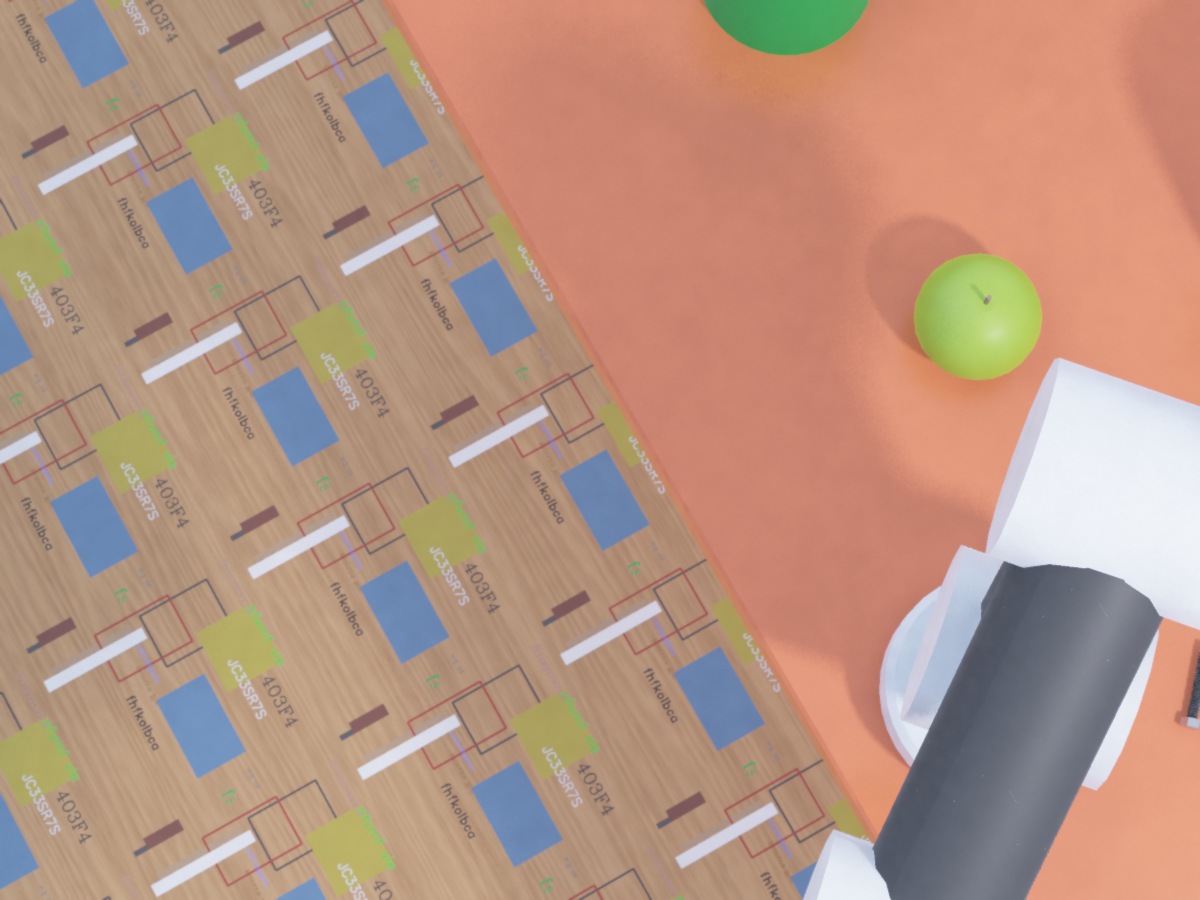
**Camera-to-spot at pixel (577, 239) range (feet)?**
~4.3 feet.

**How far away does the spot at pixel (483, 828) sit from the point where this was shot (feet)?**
~6.1 feet.

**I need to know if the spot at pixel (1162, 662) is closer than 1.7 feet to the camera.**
No.

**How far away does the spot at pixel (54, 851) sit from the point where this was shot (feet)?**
~6.1 feet.

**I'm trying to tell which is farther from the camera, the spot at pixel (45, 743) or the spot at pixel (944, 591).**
The spot at pixel (45, 743).

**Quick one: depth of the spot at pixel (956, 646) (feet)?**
~3.6 feet.

